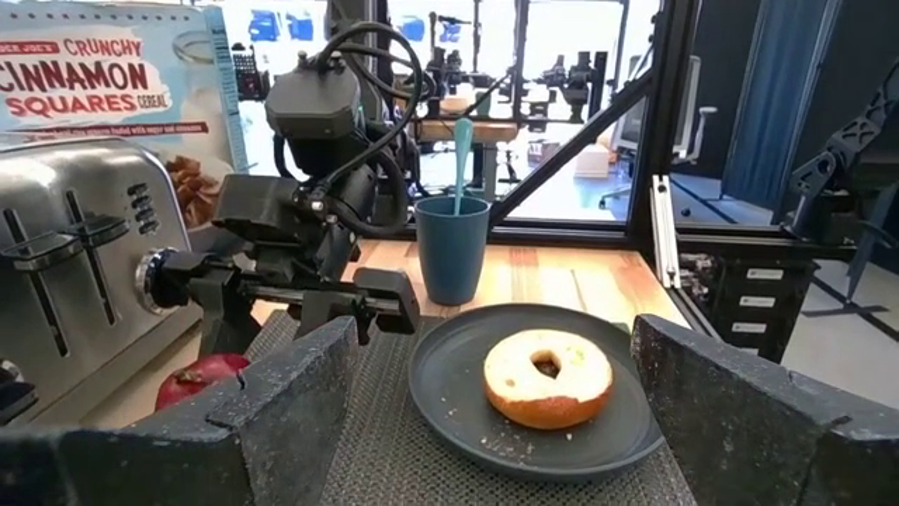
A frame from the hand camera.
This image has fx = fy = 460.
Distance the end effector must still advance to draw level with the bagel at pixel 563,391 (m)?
0.165 m
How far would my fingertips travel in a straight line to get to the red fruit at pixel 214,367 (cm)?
20.4 cm
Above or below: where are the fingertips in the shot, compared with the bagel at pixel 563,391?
Above
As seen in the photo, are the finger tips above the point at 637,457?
Yes
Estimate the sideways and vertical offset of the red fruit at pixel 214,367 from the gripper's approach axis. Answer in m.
Left: 0.143 m, down: 0.087 m
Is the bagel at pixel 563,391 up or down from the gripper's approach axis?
Down
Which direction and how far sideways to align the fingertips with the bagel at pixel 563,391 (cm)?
Right: 6.5 cm
